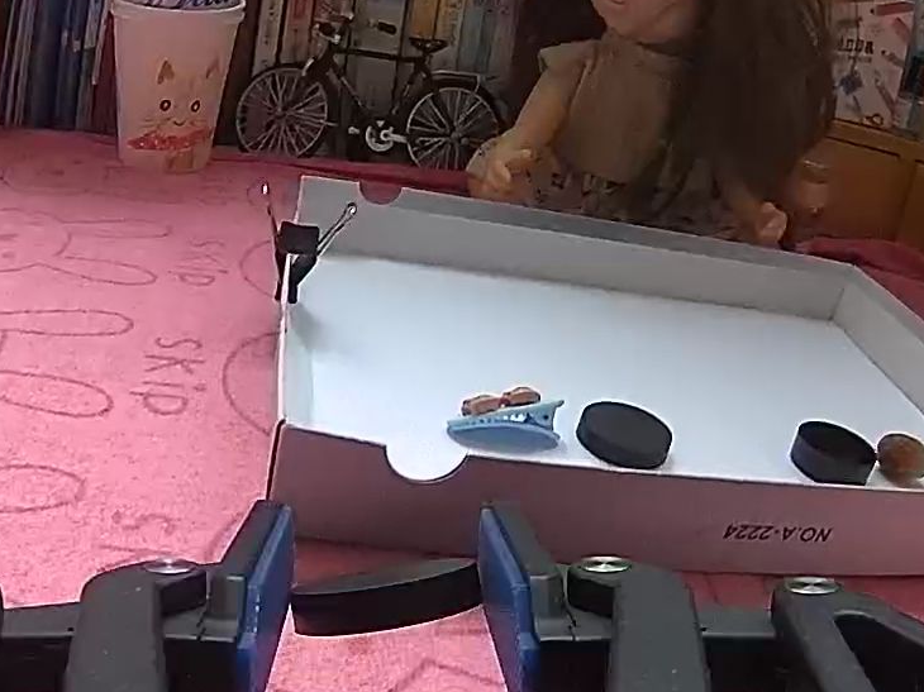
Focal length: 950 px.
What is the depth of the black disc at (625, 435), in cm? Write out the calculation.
True size ≈ 3.3 cm
Edge pixels: (580, 419), (669, 452)
Size in pixels = √((669 - 580)² + (452 - 419)²) = 95 px
Depth = focal length · true size / size in pixels = 950 · 3.3 / 95 = 33.0 cm
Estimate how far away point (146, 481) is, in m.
0.26
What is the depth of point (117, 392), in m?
0.30
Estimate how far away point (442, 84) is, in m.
0.60
